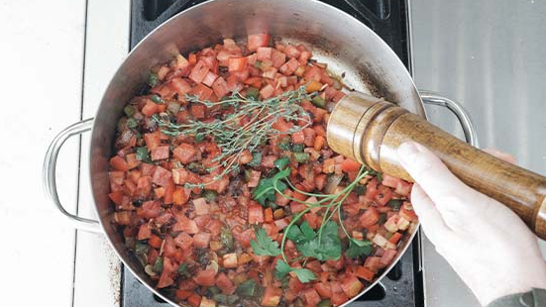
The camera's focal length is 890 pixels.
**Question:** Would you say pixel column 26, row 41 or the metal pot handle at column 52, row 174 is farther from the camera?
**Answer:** From the camera's viewpoint, the farther of pixel column 26, row 41 and the metal pot handle at column 52, row 174 is pixel column 26, row 41.

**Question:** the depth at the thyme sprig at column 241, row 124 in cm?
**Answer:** The camera is separated from the thyme sprig at column 241, row 124 by 84.0cm.

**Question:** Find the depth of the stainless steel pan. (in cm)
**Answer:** The estimated depth of the stainless steel pan from the camera is 86.8cm.

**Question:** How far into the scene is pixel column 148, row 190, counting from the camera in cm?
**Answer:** In camera coordinates, pixel column 148, row 190 has a depth of 83.5cm.

